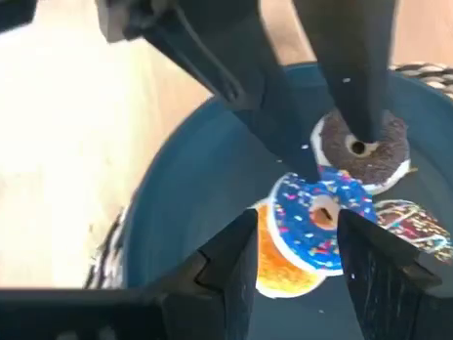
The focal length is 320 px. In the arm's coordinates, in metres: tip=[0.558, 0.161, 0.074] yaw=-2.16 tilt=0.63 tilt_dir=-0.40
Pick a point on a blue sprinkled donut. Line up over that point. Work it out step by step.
Blue sprinkled donut: pixel (304, 235)
Where the gripper would land: (302, 232)
Error right in the image ≈ 0.001 m
Error up in the image ≈ -0.002 m
Image right, in the arm's axes = (cos(yaw), sin(yaw)) = (cos(-2.16), sin(-2.16)) = (-0.556, -0.831)
Image up, in the arm's axes = (-sin(yaw), cos(yaw)) = (0.831, -0.556)
Move = error right × image right + error up × image up = 0.001 × (-0.556, -0.831) + (-0.002) × (0.831, -0.556) = (-0.002, 0.000) m
New position = tip + move = (0.558, 0.161) + (-0.002, 0.000) = (0.556, 0.161) m
Length of the move = √((-0.002)² + 0.000²) = 0.002 m
Lined up before moving (within 0.02 m)? 0.002 < 0.02, so yes
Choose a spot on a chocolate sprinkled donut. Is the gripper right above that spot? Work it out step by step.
Chocolate sprinkled donut: pixel (375, 161)
Where the gripper would land: (302, 232)
Error right in the image ≈ 0.036 m
Error up in the image ≈ 0.036 m
Image right, in the arm's axes = (cos(yaw), sin(yaw)) = (cos(-2.16), sin(-2.16)) = (-0.556, -0.831)
Image up, in the arm's axes = (-sin(yaw), cos(yaw)) = (0.831, -0.556)
Move = error right × image right + error up × image up = 0.036 × (-0.556, -0.831) + 0.036 × (0.831, -0.556) = (0.010, -0.050) m
New position = tip + move = (0.558, 0.161) + (0.010, -0.050) = (0.568, 0.111) m
Length of the move = √(0.010² + (-0.050)²) = 0.051 m
Lined up (within 0.02 m)? 0.051 ≥ 0.02, so no
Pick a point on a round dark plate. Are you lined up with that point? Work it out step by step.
Round dark plate: pixel (215, 171)
Where the gripper would land: (302, 232)
Error right in the image ≈ -0.049 m
Error up in the image ≈ 0.036 m
Image right, in the arm's axes = (cos(yaw), sin(yaw)) = (cos(-2.16), sin(-2.16)) = (-0.556, -0.831)
Image up, in the arm's axes = (-sin(yaw), cos(yaw)) = (0.831, -0.556)
Move = error right × image right + error up × image up = -0.049 × (-0.556, -0.831) + 0.036 × (0.831, -0.556) = (0.057, 0.021) m
New position = tip + move = (0.558, 0.161) + (0.057, 0.021) = (0.615, 0.182) m
Length of the move = √(0.057² + 0.021²) = 0.061 m
Lined up (within 0.02 m)? 0.061 ≥ 0.02, so no
